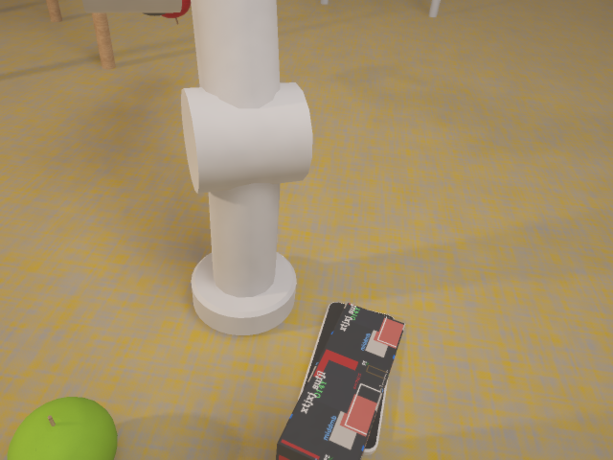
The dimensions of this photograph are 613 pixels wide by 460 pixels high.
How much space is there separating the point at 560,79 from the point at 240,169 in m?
1.149

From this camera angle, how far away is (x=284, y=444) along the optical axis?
20.7cm

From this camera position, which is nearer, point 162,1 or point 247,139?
point 247,139

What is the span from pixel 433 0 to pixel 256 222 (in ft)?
4.832

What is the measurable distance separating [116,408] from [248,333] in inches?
5.36

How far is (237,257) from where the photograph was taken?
0.439 metres

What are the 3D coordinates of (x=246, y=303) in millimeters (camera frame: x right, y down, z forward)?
(-60, 74, 468)

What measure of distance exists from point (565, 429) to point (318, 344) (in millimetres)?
239

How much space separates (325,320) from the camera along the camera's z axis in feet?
1.620

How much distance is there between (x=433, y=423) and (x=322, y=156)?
0.478 meters

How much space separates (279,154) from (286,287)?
0.557 ft

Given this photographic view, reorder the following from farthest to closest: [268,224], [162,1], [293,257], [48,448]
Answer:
[293,257], [162,1], [268,224], [48,448]

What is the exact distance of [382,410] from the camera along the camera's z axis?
1.373 feet

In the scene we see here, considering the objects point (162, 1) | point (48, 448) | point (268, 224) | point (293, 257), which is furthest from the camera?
point (293, 257)

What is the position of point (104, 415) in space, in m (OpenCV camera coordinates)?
(-0.151, 0.139, 0.349)

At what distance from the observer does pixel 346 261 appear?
58.3 centimetres

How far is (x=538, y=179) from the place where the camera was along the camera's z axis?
784mm

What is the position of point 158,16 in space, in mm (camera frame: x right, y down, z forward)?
(-427, -615, 1343)

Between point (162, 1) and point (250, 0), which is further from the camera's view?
point (162, 1)

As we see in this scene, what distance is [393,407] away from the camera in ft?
1.409

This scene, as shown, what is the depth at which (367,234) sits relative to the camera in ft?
2.063

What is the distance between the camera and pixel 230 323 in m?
0.464
